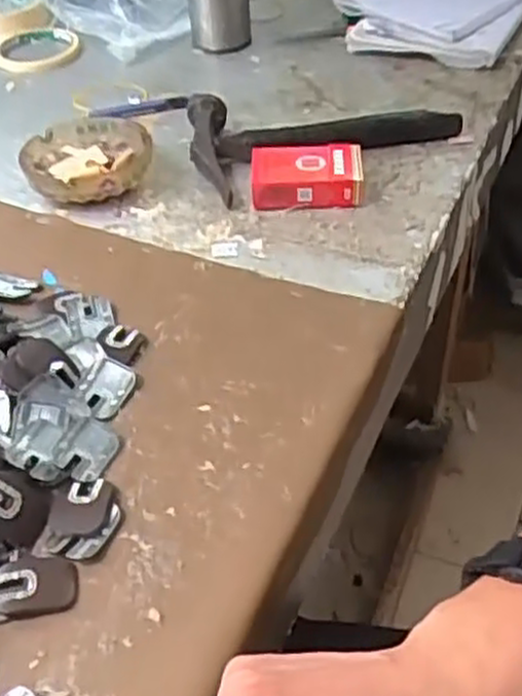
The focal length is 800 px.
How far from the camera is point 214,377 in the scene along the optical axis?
0.503 meters

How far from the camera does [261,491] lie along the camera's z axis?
17.23 inches

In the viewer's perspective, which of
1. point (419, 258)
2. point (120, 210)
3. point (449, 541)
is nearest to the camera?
point (419, 258)

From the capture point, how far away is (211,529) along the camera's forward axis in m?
0.419

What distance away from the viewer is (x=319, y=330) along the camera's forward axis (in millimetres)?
533

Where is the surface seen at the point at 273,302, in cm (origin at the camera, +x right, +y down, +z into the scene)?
(0.9, -3.1, 55.4)

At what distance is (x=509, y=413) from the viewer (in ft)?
4.575

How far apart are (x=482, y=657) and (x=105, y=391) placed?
29.6cm

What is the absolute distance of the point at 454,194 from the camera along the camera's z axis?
64.5 cm

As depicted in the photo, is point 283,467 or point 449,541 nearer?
point 283,467

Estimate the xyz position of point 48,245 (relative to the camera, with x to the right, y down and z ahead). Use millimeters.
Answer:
(-166, -80, 636)

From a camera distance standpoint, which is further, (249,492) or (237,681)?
(249,492)

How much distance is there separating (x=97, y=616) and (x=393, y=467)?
94.6 centimetres

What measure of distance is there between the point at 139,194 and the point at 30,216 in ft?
0.294

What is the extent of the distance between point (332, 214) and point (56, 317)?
227mm

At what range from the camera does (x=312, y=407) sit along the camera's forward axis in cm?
48.0

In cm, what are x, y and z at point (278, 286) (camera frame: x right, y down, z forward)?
(1.3, -4.4, 56.9)

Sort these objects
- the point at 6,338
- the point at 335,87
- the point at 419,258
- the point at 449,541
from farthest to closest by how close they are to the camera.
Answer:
the point at 449,541 → the point at 335,87 → the point at 419,258 → the point at 6,338

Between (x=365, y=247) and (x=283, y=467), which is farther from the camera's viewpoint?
(x=365, y=247)

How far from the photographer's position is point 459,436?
1.360 metres

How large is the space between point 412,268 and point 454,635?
337 millimetres

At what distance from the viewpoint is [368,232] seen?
2.000ft

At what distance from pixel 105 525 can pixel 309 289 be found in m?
0.229
